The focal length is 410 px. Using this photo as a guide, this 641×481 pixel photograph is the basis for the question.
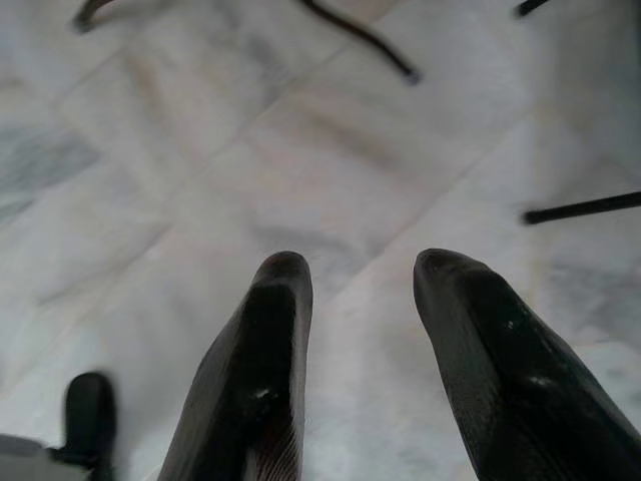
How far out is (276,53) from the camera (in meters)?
0.813

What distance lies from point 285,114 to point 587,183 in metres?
0.621

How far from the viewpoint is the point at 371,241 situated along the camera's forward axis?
723 millimetres

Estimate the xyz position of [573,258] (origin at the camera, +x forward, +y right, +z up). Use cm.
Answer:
(78.3, 48.8, -4.2)

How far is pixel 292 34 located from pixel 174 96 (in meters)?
0.270

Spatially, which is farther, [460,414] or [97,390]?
[97,390]

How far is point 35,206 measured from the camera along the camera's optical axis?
0.720 m

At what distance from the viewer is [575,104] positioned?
83.7 centimetres

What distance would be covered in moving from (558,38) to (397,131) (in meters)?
0.418

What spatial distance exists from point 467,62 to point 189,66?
1.856 feet

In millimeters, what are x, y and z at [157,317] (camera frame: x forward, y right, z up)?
(663, -270, -132)

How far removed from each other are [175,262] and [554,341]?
68.6 centimetres

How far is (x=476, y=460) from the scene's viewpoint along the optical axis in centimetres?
7.1

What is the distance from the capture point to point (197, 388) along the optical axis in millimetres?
63

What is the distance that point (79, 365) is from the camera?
64.0 centimetres

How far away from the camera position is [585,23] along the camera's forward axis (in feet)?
2.840

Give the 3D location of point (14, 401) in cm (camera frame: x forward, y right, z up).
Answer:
(62.5, -47.6, -25.5)

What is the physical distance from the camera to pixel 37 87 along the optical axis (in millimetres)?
796

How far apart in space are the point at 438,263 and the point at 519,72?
913 millimetres

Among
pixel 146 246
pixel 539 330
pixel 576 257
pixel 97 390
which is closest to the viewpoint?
pixel 539 330

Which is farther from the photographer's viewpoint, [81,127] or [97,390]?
[81,127]

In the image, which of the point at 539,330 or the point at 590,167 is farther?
the point at 590,167

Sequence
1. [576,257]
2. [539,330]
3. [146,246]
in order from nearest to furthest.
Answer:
[539,330], [146,246], [576,257]
